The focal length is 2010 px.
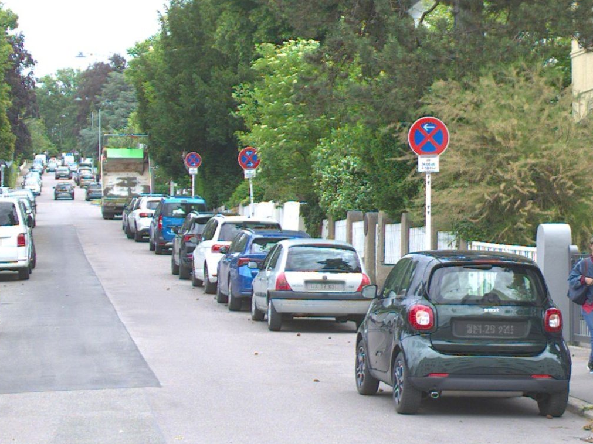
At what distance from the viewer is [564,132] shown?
1352 inches

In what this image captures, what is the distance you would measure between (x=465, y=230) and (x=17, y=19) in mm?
33484

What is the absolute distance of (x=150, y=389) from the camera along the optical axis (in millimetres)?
21070

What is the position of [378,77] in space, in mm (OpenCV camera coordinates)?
(1758, -3107, 43443)

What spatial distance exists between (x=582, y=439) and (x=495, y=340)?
57.8 inches

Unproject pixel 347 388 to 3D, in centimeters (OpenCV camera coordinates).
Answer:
(55, 178, 2172)

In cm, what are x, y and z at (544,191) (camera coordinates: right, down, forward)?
(423, -52, 3419)

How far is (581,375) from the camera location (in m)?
23.0

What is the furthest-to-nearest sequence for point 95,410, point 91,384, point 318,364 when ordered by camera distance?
point 318,364, point 91,384, point 95,410

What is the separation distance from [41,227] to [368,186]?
816cm

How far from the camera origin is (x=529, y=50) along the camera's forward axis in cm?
3619

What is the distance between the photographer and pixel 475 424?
60.8 ft

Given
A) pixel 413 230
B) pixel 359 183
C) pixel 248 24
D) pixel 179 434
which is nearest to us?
pixel 179 434

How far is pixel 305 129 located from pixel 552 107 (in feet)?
55.6

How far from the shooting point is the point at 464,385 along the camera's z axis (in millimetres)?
18562

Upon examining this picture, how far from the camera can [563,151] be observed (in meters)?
33.3

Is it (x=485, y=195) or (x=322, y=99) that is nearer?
(x=485, y=195)

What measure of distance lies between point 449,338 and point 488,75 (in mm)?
18854

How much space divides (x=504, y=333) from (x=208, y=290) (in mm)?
25104

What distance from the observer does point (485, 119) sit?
34.9 meters

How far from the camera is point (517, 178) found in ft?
113

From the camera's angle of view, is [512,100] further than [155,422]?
Yes
